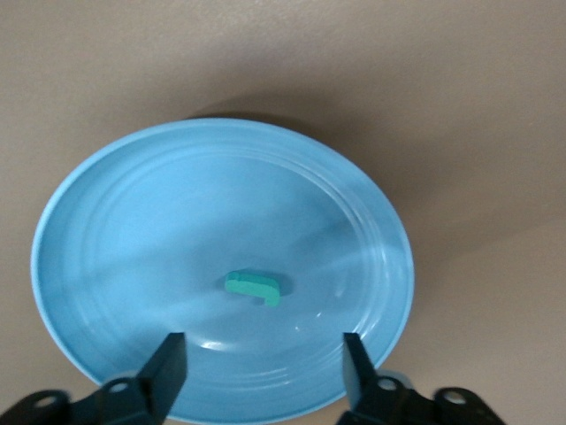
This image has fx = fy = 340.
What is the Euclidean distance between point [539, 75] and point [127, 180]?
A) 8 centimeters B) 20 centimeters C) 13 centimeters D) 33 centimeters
B)
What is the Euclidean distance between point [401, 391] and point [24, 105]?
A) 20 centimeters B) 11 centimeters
A)
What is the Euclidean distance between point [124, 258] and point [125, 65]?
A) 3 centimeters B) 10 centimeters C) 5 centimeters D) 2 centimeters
B)
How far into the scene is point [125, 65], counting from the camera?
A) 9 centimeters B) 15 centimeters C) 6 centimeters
B)
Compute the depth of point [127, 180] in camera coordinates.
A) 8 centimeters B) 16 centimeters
B)
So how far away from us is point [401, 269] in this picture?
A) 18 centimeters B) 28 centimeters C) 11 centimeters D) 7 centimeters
A)
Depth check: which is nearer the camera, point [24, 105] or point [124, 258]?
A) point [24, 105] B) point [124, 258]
A)
